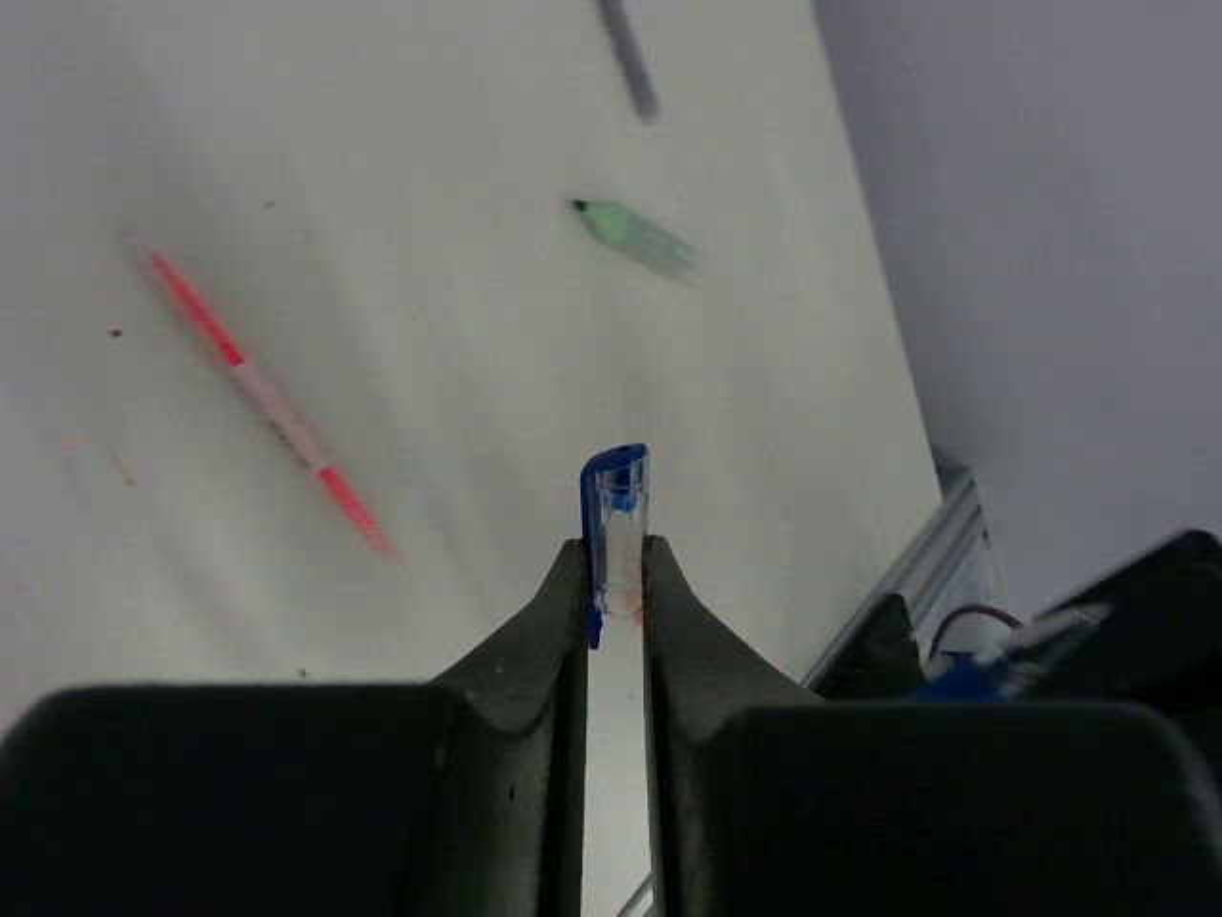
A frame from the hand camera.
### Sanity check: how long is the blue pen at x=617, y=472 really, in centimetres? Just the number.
3.3

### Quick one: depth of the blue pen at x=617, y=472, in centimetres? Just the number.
13.4

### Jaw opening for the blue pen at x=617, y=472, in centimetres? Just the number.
1.1

